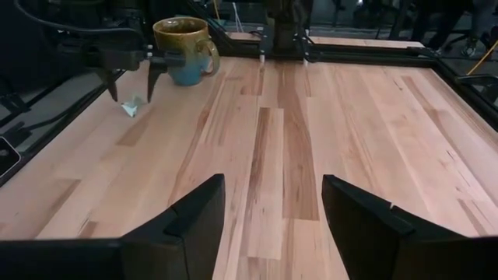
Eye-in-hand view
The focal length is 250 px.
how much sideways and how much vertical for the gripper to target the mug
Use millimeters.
left 137 and up 54
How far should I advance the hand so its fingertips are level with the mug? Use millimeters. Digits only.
377
